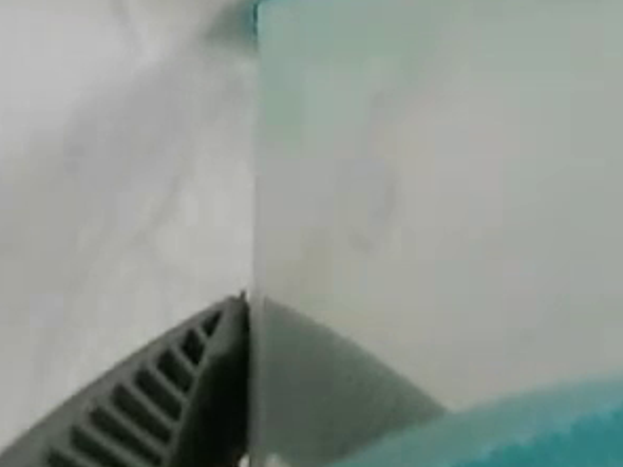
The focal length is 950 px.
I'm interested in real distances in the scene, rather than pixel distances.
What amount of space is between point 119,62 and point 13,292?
0.071 metres

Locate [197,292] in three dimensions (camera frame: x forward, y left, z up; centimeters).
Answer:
(27.4, 3.2, -1.7)

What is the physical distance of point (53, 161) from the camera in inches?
10.54

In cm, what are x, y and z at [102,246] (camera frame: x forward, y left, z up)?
(27.1, 5.9, -0.3)

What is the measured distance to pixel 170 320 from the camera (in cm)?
27.5

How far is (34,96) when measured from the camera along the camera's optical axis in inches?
10.45

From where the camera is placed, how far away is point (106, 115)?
0.876 ft

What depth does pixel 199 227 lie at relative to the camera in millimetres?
272

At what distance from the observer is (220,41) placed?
0.267 metres

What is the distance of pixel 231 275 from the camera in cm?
27.5

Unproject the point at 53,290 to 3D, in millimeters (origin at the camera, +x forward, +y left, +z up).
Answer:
(272, 73, -16)

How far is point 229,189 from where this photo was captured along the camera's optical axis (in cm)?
27.2

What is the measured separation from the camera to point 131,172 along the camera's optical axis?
0.269 m
